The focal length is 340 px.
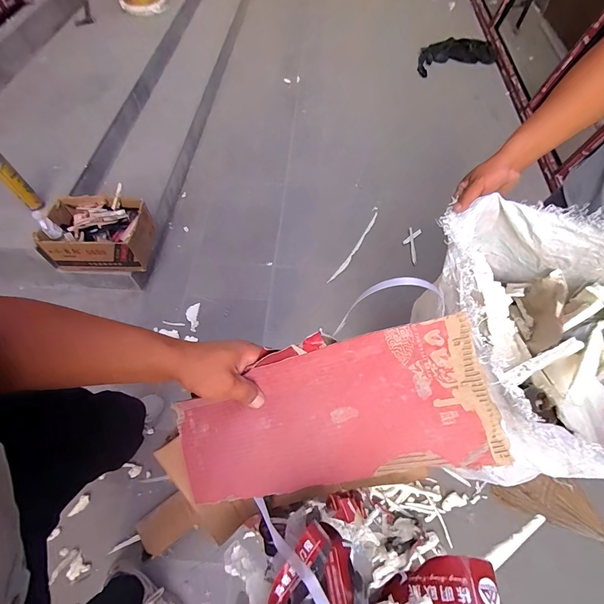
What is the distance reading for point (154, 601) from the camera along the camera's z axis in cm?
96.9

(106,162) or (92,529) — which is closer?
(92,529)

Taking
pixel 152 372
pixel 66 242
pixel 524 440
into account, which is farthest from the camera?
pixel 66 242

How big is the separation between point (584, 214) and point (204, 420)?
0.740m

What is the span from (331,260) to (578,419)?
1.219m

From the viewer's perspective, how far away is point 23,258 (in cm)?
134.0

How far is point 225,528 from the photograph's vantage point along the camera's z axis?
0.508m

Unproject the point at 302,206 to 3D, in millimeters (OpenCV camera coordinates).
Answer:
(1, -530, 1855)

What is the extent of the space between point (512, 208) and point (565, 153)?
180.0 centimetres

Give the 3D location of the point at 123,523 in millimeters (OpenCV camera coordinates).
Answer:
(-597, 742, 1125)

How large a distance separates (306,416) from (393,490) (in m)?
0.939

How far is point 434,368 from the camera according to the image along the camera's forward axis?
1.232ft

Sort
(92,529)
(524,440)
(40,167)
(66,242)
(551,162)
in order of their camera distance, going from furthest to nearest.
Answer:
(551,162) → (40,167) → (66,242) → (92,529) → (524,440)

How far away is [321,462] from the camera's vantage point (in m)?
0.434

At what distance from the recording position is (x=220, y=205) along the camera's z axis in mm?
1821

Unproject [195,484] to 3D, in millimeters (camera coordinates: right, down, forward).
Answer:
(-149, 253, 466)

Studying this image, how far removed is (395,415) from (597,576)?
143.0 centimetres

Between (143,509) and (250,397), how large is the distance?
1035mm

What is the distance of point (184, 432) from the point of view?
47.2 centimetres

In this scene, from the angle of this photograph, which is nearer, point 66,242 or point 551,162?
point 66,242

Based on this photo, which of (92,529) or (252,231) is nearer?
(92,529)

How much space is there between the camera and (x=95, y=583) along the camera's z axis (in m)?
1.044

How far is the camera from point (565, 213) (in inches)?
24.63
